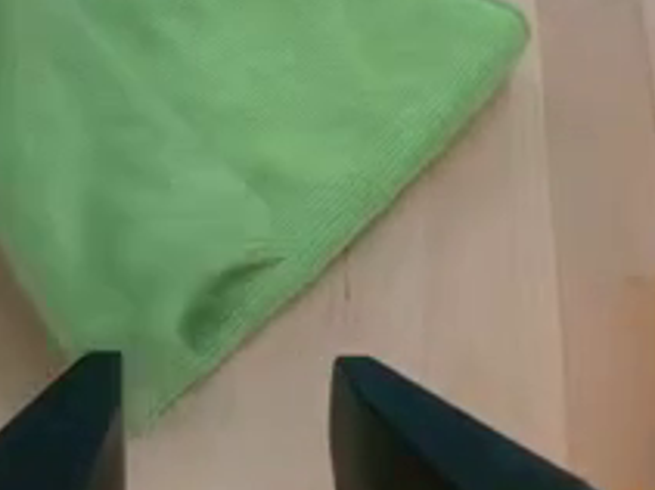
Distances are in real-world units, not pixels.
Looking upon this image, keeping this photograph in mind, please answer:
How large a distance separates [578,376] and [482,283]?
4.0 cm

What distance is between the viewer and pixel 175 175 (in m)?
0.29

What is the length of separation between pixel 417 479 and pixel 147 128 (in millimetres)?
230

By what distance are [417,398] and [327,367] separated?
20.6cm

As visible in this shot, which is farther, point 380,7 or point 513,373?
point 380,7

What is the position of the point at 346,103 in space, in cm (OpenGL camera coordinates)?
(0.5, 4.9, -35.6)

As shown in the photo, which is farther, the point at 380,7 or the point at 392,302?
the point at 380,7

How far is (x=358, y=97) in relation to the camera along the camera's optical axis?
1.179 feet

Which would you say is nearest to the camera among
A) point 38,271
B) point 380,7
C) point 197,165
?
point 38,271

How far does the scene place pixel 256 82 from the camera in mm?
349

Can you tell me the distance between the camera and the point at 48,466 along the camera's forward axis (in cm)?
7.4

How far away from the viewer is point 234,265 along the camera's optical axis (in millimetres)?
282

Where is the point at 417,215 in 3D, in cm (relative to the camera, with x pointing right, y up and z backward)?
(2.8, 1.0, -34.3)

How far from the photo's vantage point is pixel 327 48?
1.212 feet

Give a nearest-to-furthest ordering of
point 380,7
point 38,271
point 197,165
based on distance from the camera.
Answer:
point 38,271 → point 197,165 → point 380,7

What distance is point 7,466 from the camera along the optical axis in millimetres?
74

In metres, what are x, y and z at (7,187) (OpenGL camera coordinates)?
(-0.084, 0.015, -0.254)

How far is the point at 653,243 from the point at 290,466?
16.3 cm

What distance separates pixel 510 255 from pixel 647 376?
5.6 cm

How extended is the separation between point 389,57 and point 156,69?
0.09 meters

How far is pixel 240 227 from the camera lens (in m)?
0.29

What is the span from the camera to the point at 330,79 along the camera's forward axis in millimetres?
361

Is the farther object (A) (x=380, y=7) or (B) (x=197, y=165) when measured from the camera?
(A) (x=380, y=7)
